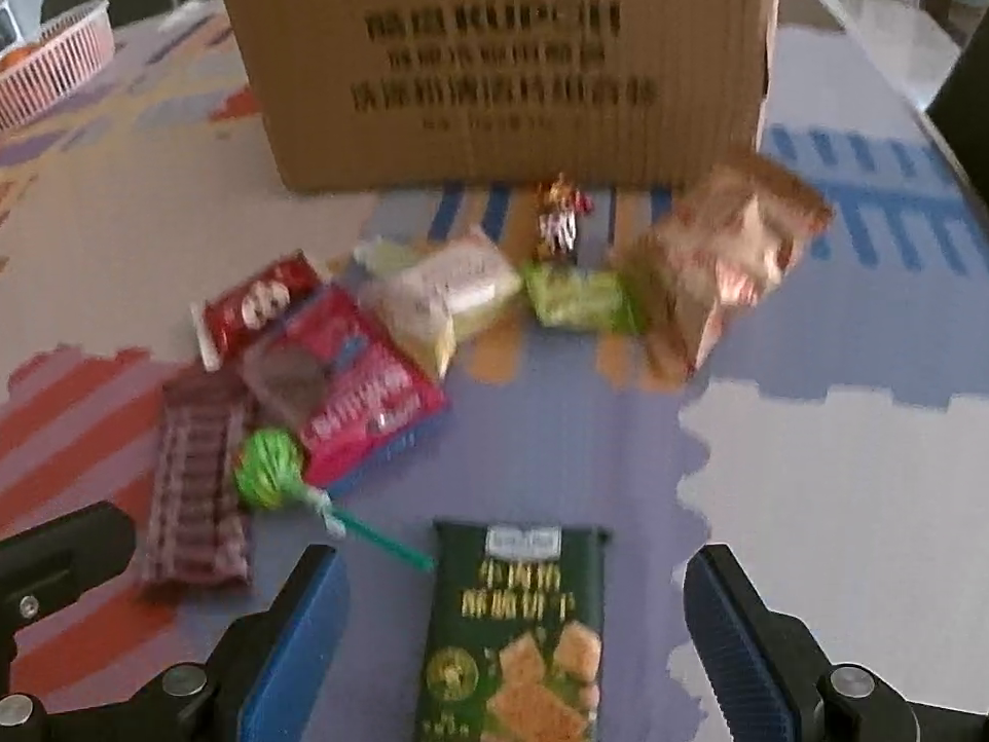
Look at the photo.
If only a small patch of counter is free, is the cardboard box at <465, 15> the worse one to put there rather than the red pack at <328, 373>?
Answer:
Yes.
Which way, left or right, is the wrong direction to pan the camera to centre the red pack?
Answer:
Right.
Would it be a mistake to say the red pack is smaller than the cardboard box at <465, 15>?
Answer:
No.
